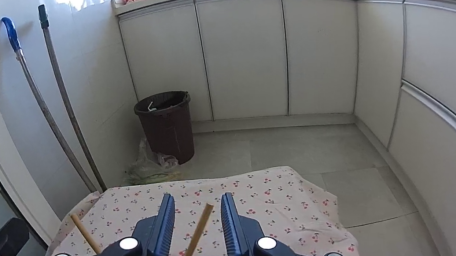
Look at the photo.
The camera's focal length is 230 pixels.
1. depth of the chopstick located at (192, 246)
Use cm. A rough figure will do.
The depth is 21cm.
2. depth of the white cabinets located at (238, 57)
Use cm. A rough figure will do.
The depth is 101cm.
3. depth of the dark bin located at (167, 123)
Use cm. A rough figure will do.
The depth is 94cm.
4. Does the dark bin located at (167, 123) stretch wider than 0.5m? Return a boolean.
false
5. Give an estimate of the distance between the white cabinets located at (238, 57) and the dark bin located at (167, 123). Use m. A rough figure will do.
approx 0.46m
